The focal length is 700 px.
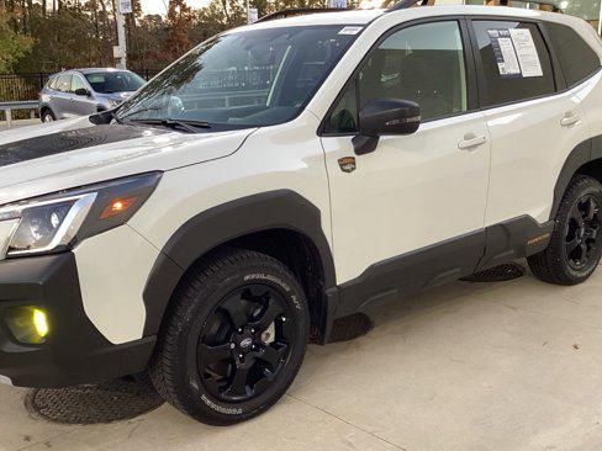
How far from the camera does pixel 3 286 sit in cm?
240

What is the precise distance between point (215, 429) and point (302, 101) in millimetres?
1549

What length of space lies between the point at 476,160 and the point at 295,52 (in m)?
1.14

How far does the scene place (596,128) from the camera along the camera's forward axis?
15.4 feet

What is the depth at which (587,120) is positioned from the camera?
15.2ft

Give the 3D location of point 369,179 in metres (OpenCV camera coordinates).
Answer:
(0.32, -0.22, 3.32)

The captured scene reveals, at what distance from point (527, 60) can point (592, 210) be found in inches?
46.7

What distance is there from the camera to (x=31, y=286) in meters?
2.38

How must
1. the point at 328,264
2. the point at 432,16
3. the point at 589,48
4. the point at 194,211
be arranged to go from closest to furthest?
the point at 194,211, the point at 328,264, the point at 432,16, the point at 589,48

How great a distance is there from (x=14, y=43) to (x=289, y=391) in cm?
3460

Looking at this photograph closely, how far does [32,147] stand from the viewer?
319 cm

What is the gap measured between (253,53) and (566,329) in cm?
242

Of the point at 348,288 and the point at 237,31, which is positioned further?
the point at 237,31

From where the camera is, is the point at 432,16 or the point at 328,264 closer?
the point at 328,264

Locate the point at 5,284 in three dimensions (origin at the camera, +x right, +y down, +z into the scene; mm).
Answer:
(-1035, 205, 2396)

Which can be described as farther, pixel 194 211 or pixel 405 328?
pixel 405 328

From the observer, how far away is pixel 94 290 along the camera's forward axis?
8.15 feet

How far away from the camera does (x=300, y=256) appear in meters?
3.29

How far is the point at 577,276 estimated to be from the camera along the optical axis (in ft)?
15.9

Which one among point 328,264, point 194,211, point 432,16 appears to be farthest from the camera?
point 432,16

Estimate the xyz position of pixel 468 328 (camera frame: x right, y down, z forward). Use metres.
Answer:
(0.99, 0.61, 4.19)

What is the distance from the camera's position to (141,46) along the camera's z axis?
38.7 meters

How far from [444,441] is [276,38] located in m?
2.27
